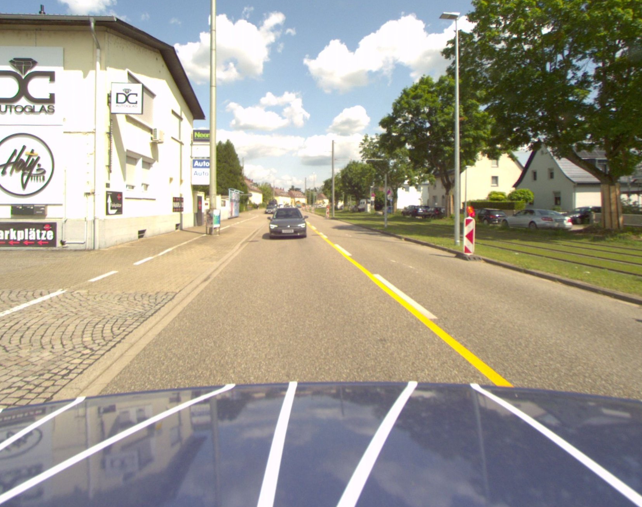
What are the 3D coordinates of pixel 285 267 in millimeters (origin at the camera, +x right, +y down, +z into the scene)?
(-1037, 328, 9717)

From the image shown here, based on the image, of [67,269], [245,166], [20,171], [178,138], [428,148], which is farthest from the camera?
[245,166]

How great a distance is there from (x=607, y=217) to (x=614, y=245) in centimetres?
340

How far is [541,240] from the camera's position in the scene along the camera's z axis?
680 inches

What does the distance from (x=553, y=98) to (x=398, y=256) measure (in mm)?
11435

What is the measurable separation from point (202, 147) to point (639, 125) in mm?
20734

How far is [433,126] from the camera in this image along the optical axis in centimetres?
3155

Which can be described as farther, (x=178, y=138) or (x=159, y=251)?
(x=178, y=138)

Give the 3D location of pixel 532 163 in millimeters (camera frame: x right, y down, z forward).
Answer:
(24666, -10839, 42856)

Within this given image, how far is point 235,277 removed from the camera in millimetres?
8485

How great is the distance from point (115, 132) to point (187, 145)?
351 inches

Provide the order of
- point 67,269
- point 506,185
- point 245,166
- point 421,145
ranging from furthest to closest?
point 245,166, point 506,185, point 421,145, point 67,269

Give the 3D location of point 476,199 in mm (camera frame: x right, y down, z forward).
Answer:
(20243, -7357, 48122)

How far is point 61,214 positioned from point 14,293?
5.59m

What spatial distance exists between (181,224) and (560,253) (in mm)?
17092

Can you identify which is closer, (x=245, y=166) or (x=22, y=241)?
(x=22, y=241)

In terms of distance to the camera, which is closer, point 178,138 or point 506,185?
point 178,138

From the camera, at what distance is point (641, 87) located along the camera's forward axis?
15.2 m

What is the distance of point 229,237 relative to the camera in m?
16.8

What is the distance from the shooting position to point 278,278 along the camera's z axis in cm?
822

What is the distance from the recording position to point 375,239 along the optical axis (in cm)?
1725

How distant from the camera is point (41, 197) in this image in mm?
10402

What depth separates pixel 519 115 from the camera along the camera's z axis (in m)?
19.3
